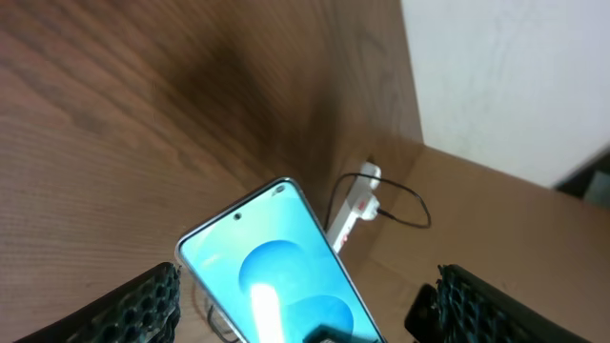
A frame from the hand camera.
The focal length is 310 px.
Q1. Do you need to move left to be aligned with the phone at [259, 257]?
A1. Yes.

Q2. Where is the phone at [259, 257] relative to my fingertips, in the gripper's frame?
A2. Left: 2.5 centimetres, down: 4.1 centimetres and forward: 5.7 centimetres.

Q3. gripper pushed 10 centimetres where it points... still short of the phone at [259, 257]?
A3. No.

